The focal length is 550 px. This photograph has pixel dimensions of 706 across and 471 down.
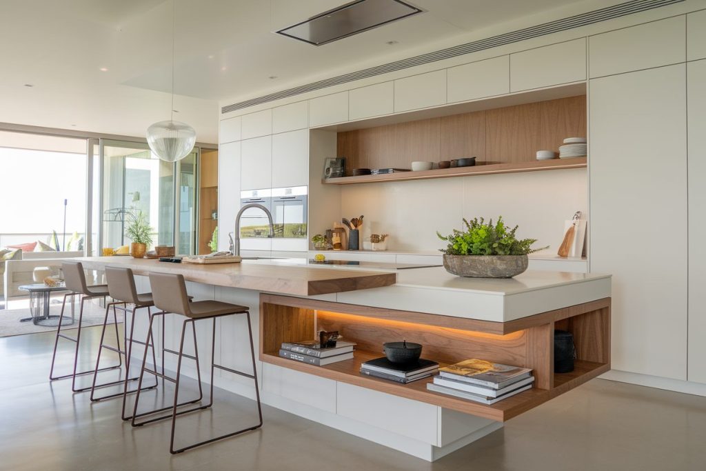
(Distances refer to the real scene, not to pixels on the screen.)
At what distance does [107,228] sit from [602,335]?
8.24 m

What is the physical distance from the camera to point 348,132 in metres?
6.16

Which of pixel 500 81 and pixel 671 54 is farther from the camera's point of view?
pixel 500 81

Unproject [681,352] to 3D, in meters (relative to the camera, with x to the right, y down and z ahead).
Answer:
(2.15, 0.77, 3.58)

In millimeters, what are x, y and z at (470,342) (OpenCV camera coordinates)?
(539, 490, 2508)

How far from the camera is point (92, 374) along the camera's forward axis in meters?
4.08

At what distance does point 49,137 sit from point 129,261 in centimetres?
679

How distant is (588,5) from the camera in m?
3.93

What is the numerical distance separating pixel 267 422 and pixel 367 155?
3.58 meters

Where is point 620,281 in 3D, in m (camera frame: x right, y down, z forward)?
(1.88, 0.33, 3.85)

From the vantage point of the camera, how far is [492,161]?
4934 mm

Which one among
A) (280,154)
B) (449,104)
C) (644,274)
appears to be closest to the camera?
(644,274)

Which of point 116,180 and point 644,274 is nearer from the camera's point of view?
point 644,274

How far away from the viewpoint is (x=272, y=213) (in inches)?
252

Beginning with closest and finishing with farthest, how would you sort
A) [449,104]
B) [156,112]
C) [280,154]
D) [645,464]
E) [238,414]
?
[645,464] < [238,414] < [449,104] < [280,154] < [156,112]

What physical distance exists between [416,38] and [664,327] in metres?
3.00

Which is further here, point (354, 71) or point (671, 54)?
point (354, 71)

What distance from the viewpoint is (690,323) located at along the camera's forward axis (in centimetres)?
355

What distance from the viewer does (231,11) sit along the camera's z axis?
4578 mm

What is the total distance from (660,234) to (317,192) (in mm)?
3433

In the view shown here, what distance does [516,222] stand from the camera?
16.0 ft

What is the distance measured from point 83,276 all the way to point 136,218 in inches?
227

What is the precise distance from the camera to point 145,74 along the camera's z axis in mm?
5598
